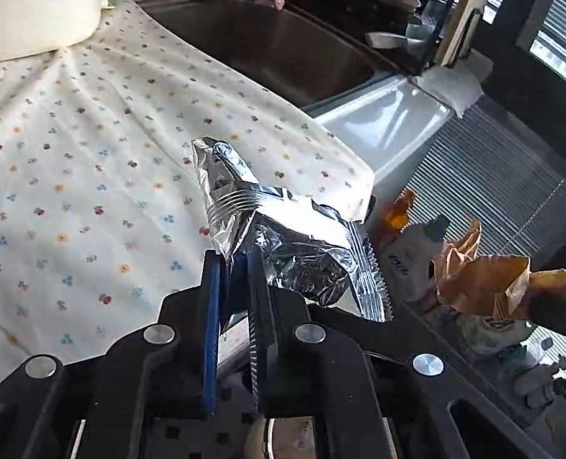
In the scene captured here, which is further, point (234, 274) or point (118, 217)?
point (118, 217)

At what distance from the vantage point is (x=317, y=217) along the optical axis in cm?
16.1

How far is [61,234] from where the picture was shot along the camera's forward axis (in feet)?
0.769

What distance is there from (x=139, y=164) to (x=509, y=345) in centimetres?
97.1

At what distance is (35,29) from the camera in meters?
0.312

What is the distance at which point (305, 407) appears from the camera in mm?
70

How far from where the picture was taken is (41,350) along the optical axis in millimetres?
186

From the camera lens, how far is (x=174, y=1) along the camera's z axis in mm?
531

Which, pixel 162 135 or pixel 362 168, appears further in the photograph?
pixel 362 168

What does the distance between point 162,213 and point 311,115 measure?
21.0 cm

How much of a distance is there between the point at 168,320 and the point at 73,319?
0.512ft

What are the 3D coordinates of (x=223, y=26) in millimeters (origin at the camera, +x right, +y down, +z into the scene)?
(-102, -370, 624)

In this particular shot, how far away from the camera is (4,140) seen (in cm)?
26.1

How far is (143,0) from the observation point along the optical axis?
502 mm

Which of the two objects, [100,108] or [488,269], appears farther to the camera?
[100,108]

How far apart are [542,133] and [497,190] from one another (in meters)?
0.183

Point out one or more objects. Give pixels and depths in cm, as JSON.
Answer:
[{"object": "floral-cloth table", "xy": [30, 239], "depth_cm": 22.3}]

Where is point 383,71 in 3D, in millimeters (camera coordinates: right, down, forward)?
(166, -244, 557)
